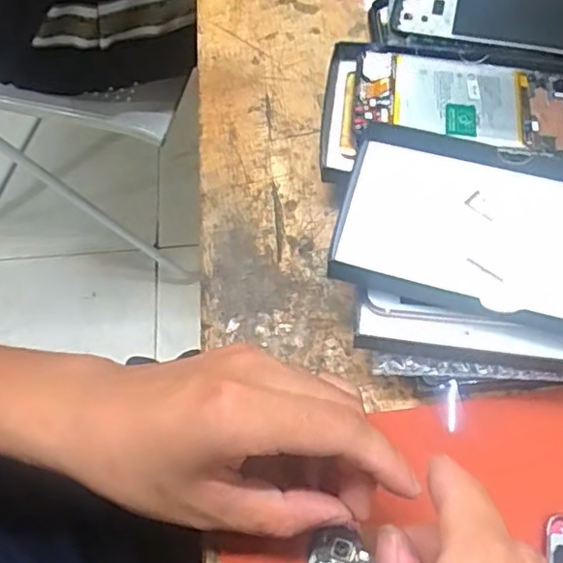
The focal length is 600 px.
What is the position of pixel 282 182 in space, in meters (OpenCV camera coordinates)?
(0.001, -0.063, 0.379)

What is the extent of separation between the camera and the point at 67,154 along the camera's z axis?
120.1cm

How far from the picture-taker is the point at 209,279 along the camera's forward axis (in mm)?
354

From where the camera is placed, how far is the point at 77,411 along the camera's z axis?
0.262 meters

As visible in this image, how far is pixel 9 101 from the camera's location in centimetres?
78.0

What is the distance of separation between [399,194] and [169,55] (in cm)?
47.4

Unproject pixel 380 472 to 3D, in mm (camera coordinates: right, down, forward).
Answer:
(39, 76, 237)

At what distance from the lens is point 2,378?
0.916 feet

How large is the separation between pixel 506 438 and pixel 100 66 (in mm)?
615

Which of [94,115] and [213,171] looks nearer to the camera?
[213,171]

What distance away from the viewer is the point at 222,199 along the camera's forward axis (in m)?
0.375

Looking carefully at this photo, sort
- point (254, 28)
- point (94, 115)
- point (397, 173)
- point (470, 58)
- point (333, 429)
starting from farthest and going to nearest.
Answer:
point (94, 115)
point (254, 28)
point (470, 58)
point (397, 173)
point (333, 429)

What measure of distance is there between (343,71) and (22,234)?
937mm

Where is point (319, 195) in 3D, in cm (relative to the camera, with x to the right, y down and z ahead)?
(2.4, -5.4, 37.6)

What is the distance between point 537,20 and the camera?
382 mm

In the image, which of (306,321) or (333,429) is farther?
(306,321)

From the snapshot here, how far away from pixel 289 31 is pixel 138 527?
1.166ft

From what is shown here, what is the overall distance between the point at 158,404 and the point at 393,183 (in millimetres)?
179

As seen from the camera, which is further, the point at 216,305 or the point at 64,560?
the point at 64,560

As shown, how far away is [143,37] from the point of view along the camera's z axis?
2.146 feet

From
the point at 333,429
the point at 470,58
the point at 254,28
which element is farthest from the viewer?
the point at 254,28

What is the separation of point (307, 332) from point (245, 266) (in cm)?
5.5

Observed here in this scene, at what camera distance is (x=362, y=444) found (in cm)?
23.2
